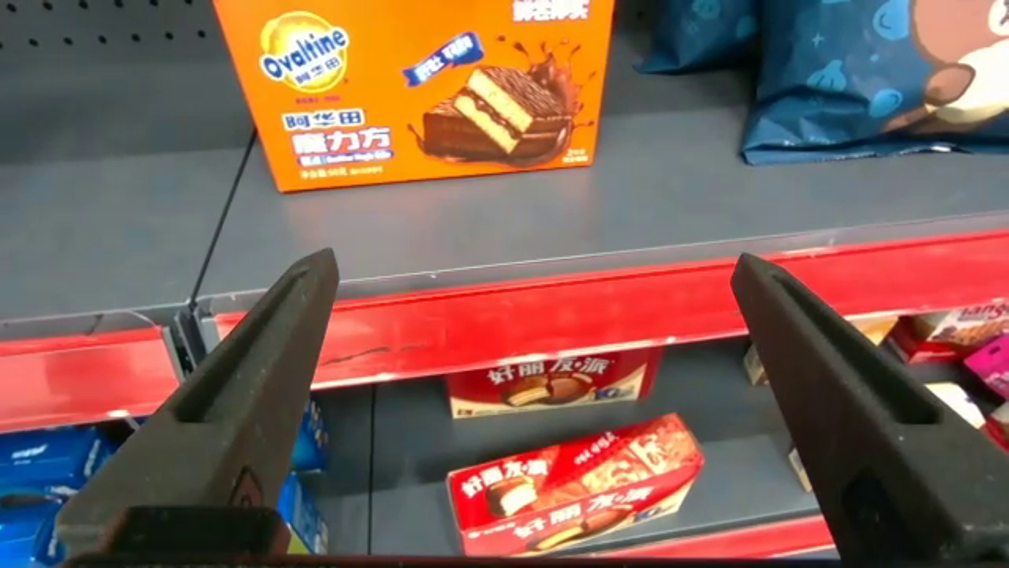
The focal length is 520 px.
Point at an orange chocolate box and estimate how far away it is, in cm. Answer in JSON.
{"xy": [541, 499], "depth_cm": 47.4}
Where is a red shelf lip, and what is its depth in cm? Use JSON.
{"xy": [404, 336], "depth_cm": 23.6}
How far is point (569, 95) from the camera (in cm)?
28.5
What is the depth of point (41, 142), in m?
0.328
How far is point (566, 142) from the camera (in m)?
0.303
